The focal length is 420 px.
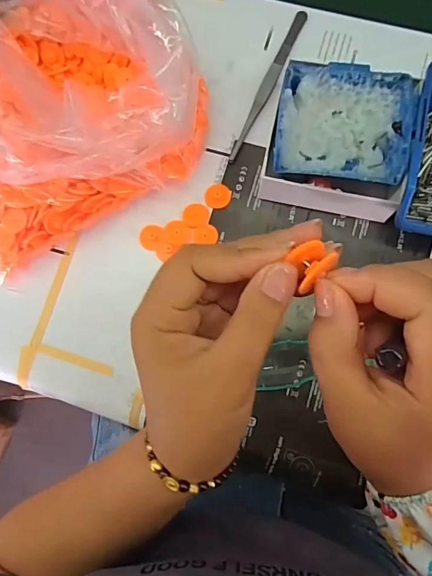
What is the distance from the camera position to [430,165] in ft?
1.158

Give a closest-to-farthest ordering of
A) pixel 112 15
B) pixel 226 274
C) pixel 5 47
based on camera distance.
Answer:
pixel 226 274 → pixel 112 15 → pixel 5 47

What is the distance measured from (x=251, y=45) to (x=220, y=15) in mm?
43

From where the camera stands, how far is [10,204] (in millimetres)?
325

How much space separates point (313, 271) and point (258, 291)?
0.026 m

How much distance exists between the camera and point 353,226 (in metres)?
0.357

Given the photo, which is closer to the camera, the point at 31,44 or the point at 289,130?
the point at 289,130

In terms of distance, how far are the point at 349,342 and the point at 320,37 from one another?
33.2cm

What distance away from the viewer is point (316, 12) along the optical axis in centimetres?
39.4

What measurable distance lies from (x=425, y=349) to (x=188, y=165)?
24.8 cm

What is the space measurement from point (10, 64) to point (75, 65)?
0.057 meters

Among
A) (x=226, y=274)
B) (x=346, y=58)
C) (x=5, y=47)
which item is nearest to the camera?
(x=226, y=274)

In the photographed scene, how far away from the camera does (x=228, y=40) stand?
0.393 m

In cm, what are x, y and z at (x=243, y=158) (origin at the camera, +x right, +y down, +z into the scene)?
(2.4, -11.3, 37.2)

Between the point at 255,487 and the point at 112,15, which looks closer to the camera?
the point at 112,15

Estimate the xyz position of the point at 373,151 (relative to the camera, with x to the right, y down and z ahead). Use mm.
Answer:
(128, -111, 351)

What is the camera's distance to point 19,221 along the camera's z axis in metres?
0.331

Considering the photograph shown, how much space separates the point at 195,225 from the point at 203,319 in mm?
160

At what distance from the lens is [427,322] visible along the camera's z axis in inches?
6.14

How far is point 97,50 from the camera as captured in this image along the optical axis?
36.2 centimetres

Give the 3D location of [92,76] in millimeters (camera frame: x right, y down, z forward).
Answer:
(-109, -186, 373)

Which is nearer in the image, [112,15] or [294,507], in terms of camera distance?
[112,15]

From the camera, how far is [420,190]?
0.351 m
